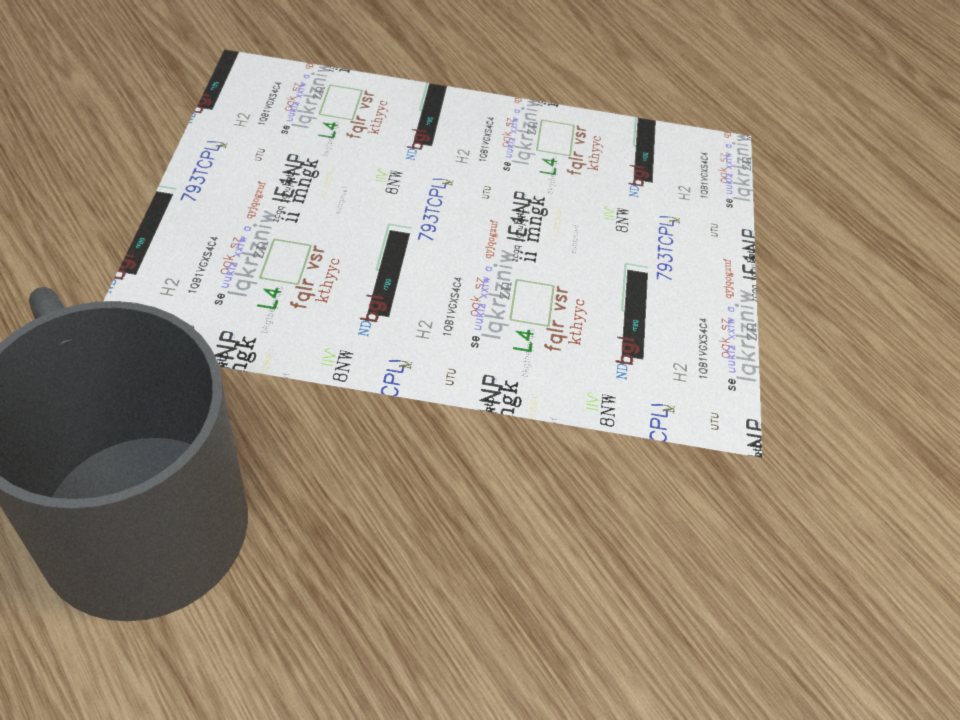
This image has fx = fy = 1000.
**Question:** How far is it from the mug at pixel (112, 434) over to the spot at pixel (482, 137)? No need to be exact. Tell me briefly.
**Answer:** ~25 centimetres

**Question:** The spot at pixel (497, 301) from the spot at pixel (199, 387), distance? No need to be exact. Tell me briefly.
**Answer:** That's roughly 16 centimetres.

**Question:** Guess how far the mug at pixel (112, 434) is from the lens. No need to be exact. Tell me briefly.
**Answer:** It's about 40 centimetres away.

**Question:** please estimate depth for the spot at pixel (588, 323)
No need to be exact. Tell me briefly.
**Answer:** About 47 centimetres from the camera.

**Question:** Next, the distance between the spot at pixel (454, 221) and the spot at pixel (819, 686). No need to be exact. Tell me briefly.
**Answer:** I get 27 centimetres.

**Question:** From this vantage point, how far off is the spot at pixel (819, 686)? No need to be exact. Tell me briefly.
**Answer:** About 37 centimetres.

